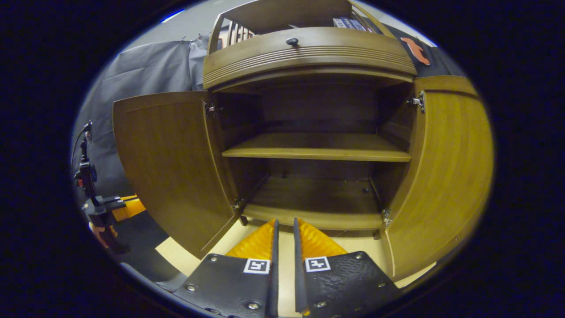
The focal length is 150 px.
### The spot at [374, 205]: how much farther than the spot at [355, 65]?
About 271 millimetres.

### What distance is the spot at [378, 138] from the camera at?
About 446 millimetres.

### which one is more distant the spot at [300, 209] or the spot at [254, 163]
The spot at [254, 163].

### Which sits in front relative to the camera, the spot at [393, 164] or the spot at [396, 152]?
The spot at [396, 152].

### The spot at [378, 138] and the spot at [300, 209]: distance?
About 434 millimetres.

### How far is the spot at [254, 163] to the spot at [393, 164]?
About 565 millimetres.

